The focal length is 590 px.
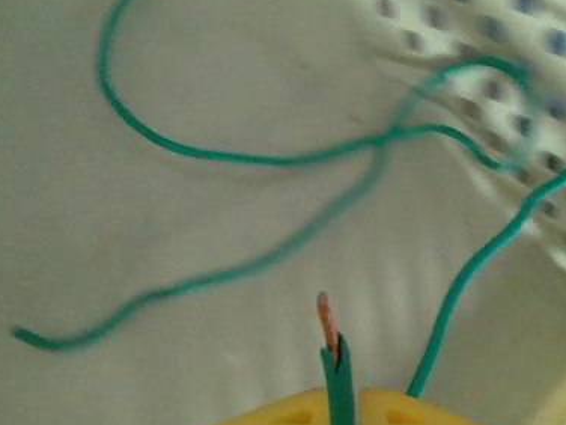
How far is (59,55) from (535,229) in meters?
0.171

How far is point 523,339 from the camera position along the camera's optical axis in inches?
8.07

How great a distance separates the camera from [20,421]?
17.0 cm

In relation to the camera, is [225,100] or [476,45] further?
[225,100]

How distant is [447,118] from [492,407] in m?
0.102

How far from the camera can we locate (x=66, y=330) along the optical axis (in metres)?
0.177

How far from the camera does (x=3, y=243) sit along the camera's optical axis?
0.584 feet

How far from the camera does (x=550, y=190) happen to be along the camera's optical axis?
0.184 m

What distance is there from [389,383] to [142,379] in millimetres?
77

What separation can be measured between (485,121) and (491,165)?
0.019 meters

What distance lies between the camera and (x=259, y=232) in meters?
0.193

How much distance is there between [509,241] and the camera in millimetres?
210

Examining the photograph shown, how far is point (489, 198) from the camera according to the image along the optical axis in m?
0.211

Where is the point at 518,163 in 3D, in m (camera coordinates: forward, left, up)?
(0.192, -0.079, 0.016)

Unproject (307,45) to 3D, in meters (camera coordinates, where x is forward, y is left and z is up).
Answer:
(0.209, -0.009, 0.059)

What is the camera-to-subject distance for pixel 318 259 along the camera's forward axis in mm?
196

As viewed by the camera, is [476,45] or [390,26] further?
[390,26]

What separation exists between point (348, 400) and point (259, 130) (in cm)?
13.4

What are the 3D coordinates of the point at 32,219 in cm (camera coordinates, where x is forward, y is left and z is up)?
(18.1, 7.3, -0.2)

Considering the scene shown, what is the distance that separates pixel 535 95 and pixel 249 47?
0.096m

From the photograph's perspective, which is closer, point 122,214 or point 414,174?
point 122,214
